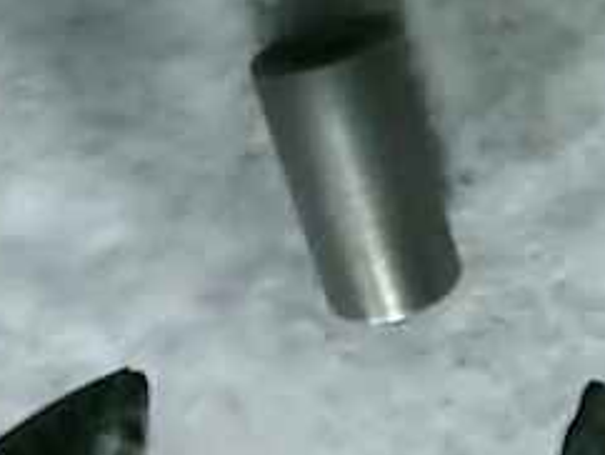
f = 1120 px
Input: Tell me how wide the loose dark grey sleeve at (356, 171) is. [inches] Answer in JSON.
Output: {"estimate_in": 0.7}
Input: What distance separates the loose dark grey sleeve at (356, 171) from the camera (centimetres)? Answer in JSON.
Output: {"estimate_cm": 13.3}
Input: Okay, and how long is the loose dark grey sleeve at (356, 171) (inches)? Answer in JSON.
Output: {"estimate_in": 1.5}
